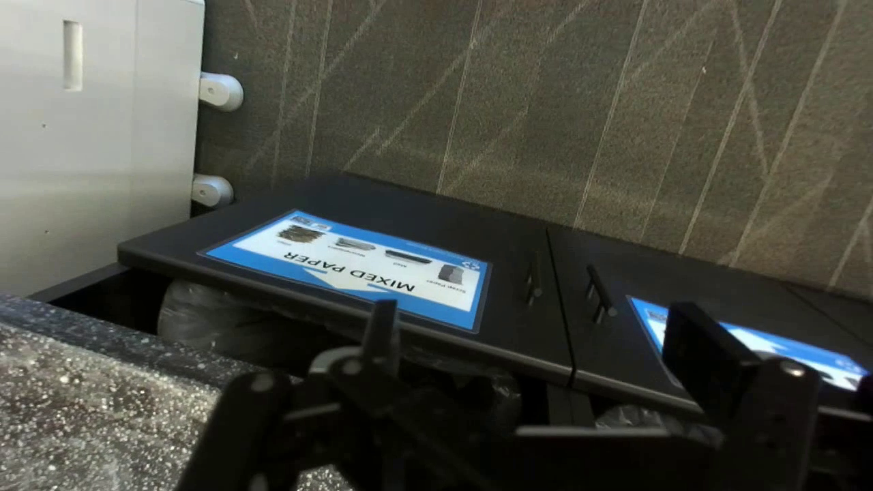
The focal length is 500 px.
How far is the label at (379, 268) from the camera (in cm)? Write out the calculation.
True span ≈ 27.6 cm
Edges: (251, 232), (481, 297)
Span in pixels = √((481 − 251)² + (297 − 232)²) = 239 px
Distance from the camera = focal length × true span / span in pixels = 500 × 27.6 / 239 = 57.7 cm
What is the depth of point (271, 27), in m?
1.074
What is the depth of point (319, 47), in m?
1.069
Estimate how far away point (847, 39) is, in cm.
91.4
